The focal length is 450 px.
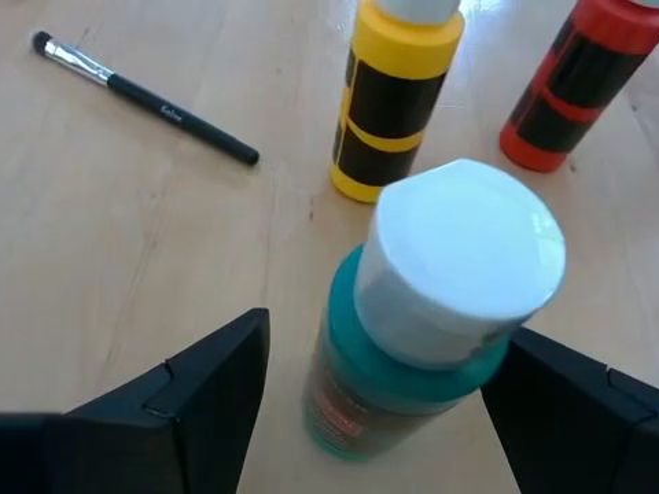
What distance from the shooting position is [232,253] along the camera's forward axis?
16.9cm

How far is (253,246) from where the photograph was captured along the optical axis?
0.171 metres

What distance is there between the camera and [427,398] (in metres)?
0.067

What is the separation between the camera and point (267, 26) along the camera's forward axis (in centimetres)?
25.3

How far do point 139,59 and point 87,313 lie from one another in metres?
0.141

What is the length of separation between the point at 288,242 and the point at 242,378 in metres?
0.095

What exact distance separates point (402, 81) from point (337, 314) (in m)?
0.093

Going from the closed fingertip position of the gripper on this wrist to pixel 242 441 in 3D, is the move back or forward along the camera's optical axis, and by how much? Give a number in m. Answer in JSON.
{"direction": "back", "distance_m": 0.023}

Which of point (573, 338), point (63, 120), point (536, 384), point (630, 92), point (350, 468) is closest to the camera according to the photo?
point (536, 384)

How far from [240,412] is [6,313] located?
0.109 metres

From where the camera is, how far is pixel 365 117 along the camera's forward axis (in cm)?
15.4

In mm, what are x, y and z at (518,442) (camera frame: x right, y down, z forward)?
(36, 37, 84)

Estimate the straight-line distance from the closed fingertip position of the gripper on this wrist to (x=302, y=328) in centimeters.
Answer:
5.0

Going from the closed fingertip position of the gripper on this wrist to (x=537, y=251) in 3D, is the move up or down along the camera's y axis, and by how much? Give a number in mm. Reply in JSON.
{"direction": "up", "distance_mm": 20}

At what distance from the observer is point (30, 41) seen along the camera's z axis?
222 mm

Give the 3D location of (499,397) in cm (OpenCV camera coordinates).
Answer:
(3.5, 3.1, 9.1)

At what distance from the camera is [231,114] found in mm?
210

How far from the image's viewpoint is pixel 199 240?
0.169m

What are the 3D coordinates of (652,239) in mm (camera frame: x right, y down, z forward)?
(147, -3, 200)

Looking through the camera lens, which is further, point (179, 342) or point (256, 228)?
point (256, 228)

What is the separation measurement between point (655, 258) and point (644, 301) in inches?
1.03

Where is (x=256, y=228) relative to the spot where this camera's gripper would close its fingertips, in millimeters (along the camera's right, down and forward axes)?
(-39, -27, 67)

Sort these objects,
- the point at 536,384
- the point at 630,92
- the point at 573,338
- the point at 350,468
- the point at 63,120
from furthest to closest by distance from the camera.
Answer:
1. the point at 630,92
2. the point at 63,120
3. the point at 573,338
4. the point at 350,468
5. the point at 536,384

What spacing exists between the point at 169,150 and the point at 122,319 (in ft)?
0.261

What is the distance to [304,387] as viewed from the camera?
0.143 metres

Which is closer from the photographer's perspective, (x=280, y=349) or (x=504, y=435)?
(x=504, y=435)

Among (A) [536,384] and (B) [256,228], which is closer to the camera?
(A) [536,384]
